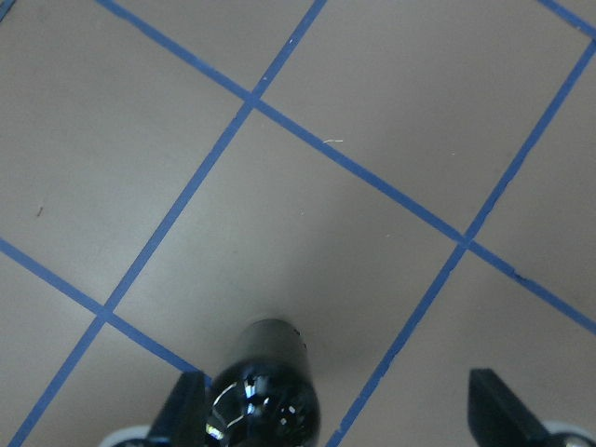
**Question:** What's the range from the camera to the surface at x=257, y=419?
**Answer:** Approximately 25.1 cm.

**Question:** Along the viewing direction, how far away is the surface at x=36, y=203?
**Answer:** Approximately 40.3 cm.

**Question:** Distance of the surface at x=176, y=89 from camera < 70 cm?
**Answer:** Yep.

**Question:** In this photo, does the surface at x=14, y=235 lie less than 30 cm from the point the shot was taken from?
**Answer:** Nope.

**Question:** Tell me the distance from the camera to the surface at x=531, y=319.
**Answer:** Approximately 43.5 cm.

